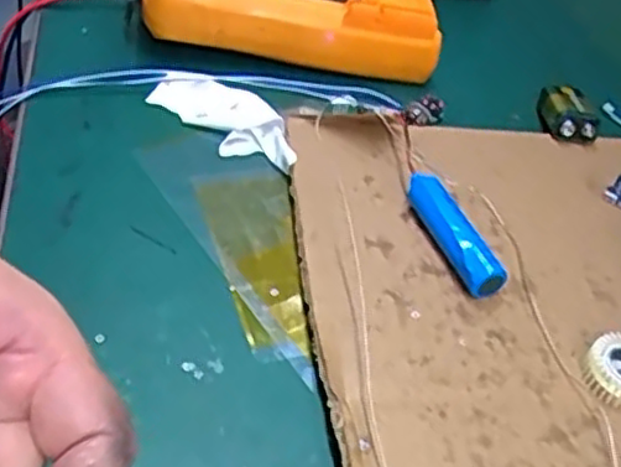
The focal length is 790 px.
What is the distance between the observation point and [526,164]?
1.467ft

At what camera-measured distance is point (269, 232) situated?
0.387 meters

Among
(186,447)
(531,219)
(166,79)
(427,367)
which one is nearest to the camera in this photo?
(186,447)

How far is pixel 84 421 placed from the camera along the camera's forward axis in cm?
21.1

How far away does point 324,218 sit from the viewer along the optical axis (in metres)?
0.387

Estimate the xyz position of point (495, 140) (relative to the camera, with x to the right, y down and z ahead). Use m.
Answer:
(0.106, -0.053, 0.458)

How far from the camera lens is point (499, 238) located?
40.2 cm

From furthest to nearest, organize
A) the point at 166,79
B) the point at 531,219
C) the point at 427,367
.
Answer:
the point at 166,79 → the point at 531,219 → the point at 427,367

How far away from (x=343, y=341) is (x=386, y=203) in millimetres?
94

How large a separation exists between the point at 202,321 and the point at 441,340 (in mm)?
105

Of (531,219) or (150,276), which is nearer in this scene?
(150,276)

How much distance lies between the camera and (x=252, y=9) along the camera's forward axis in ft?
1.507

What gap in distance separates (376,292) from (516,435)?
0.278ft

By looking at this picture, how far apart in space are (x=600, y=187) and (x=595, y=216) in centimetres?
2.2

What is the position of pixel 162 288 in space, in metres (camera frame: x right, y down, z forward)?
(-0.068, 0.025, 0.362)

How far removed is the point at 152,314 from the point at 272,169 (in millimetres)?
112

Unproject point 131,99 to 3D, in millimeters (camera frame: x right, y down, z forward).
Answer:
(-102, -76, 446)

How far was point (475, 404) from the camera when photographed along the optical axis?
1.080ft

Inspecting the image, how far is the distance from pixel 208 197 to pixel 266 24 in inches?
4.94

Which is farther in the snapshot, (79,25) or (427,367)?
(79,25)

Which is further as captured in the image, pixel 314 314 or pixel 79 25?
pixel 79 25

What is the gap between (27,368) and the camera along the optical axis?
0.212 metres

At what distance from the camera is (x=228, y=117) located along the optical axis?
1.457 ft
